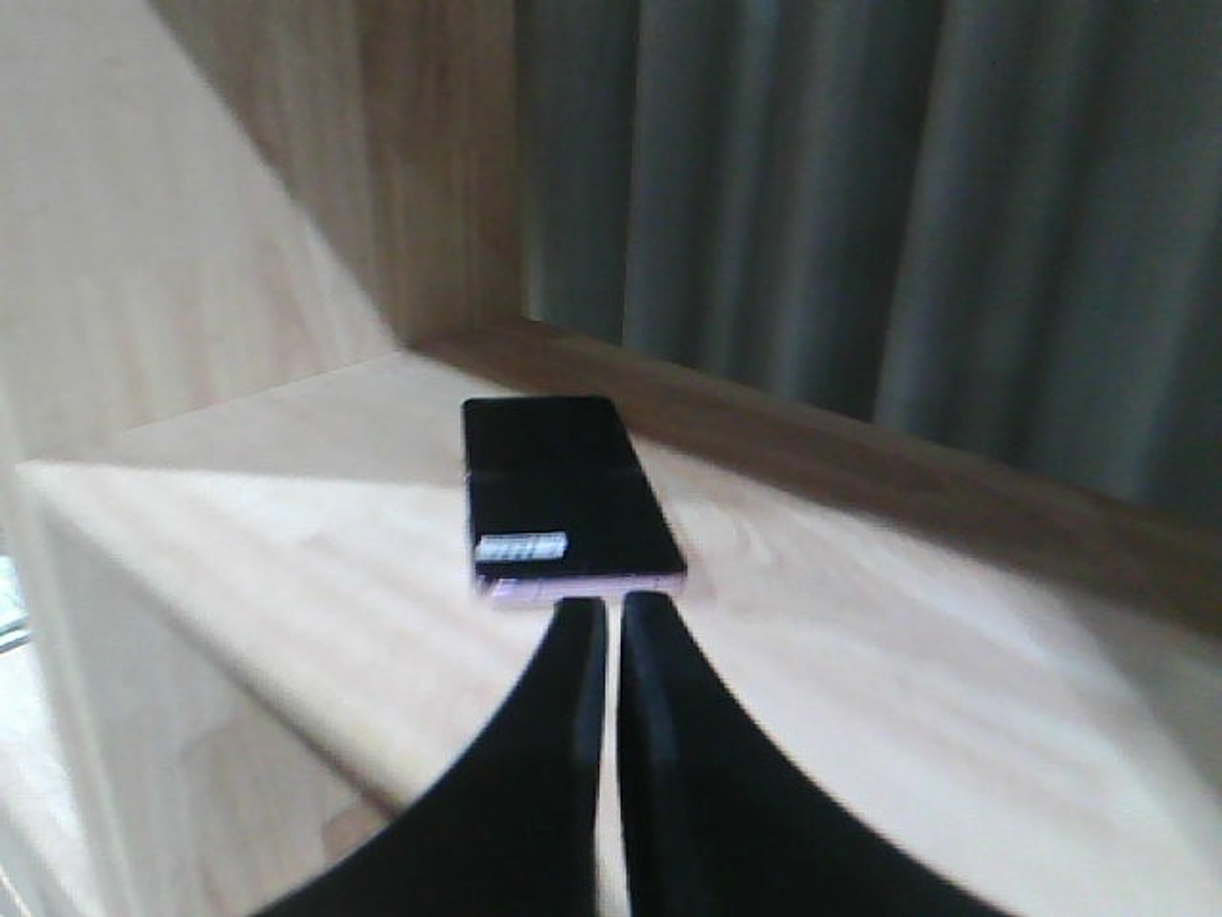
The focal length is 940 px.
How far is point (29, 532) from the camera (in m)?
0.419
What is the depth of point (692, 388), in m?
0.550
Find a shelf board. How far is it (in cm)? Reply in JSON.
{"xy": [860, 633], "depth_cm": 32.3}
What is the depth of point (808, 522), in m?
0.395
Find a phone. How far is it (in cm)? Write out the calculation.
Pixel: (564, 488)
Opposite edges: (468, 503), (653, 494)
Apparent size = √((653 - 468)² + (503 - 494)²) = 185 px
True size ≈ 7.7 cm
Depth = focal length · true size / apparent size = 940 · 7.7 / 185 = 39.1 cm
